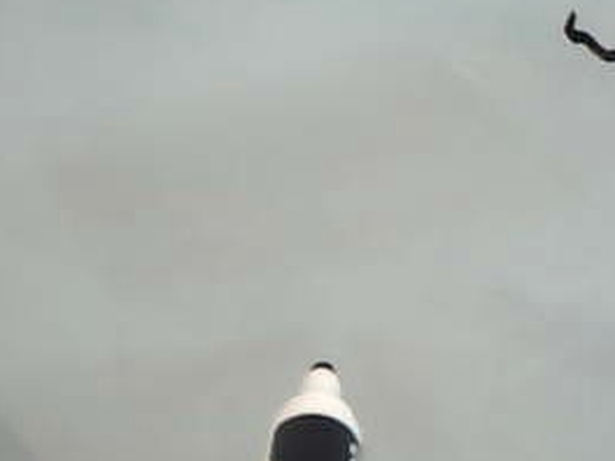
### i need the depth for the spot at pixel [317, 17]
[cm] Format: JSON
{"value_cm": 20.9}

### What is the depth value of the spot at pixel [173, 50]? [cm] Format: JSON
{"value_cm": 24.4}

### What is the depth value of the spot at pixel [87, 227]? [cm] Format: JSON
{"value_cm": 28.7}

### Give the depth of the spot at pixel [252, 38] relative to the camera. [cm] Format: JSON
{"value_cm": 22.4}

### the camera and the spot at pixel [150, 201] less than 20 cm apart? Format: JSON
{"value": false}

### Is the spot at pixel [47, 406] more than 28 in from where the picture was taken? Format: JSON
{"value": false}

